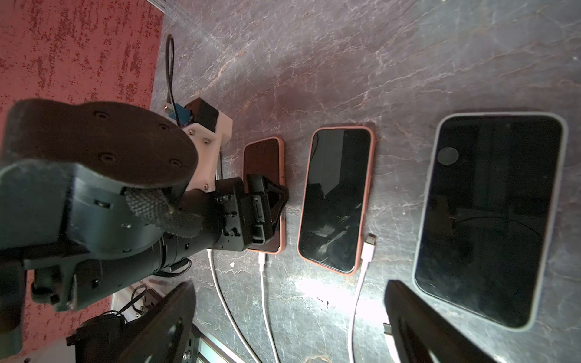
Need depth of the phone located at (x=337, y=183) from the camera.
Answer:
Roughly 9.1 in.
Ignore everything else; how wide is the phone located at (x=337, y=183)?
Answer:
About 2.9 in.
